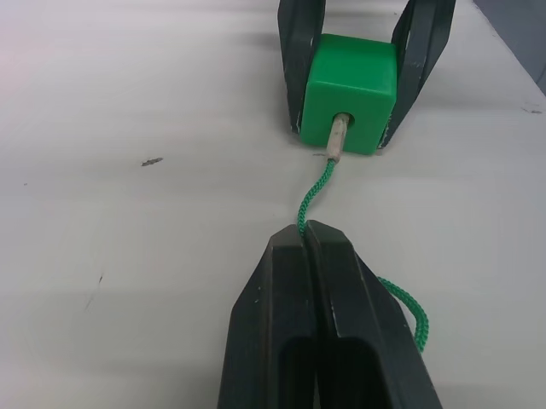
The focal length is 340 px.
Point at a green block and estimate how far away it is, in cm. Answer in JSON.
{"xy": [351, 80], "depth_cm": 10.7}
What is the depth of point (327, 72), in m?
0.108
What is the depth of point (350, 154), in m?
0.123
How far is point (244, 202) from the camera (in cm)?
10.9
